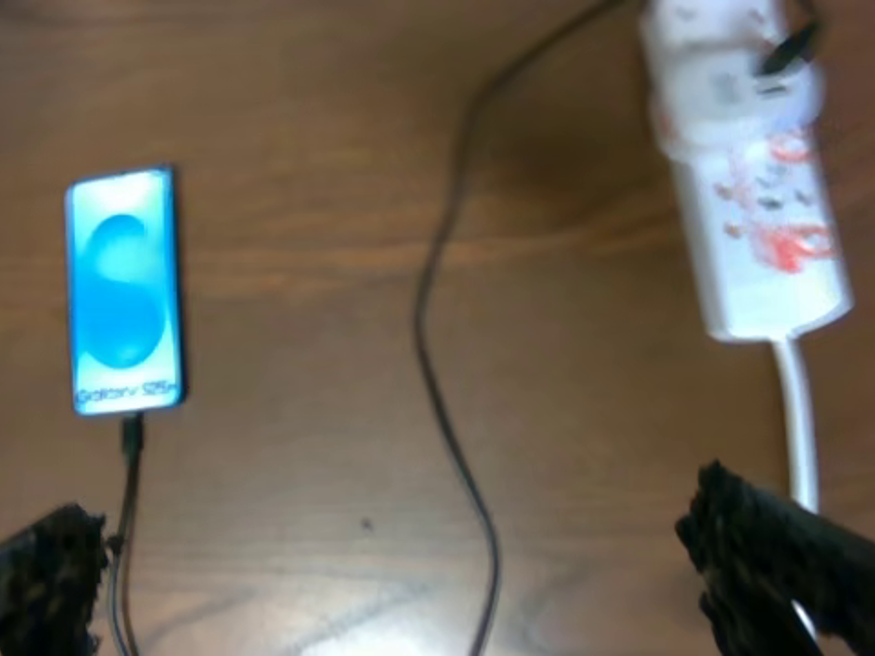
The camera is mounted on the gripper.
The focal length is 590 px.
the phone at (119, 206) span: 15.4 cm
